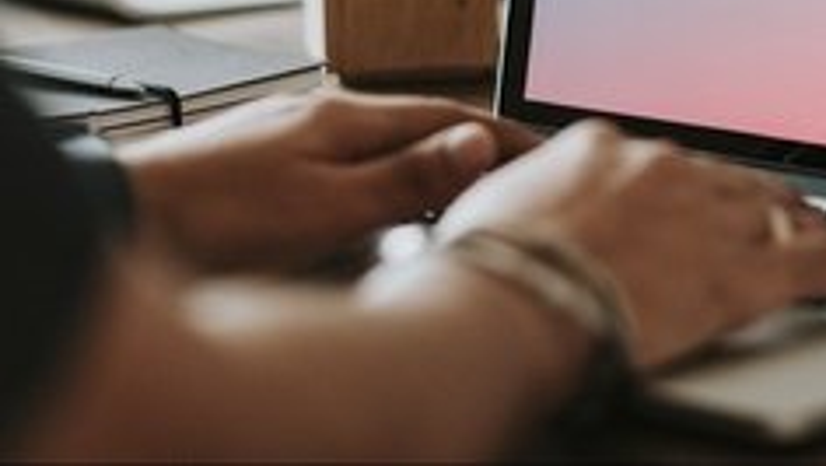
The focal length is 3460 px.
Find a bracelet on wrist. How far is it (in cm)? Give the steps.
Pixel: (551, 292)
Edges: (404, 236), (631, 369)
Size in pixels = √((631 - 404)² + (369 - 236)²) = 263 px
Actual size ≈ 7.5 cm
Depth = focal length · actual size / size in pixels = 3460 · 7.5 / 263 = 98.7 cm
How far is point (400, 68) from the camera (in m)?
1.41
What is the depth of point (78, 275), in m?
0.88
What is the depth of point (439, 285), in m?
0.96
